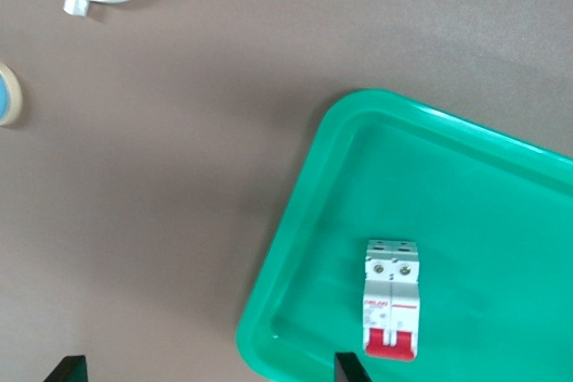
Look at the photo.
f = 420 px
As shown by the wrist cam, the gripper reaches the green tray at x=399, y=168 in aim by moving up.
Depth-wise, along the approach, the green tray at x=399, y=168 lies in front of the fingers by 15.5 centimetres.
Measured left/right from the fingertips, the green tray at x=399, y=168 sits 13.2 centimetres right.
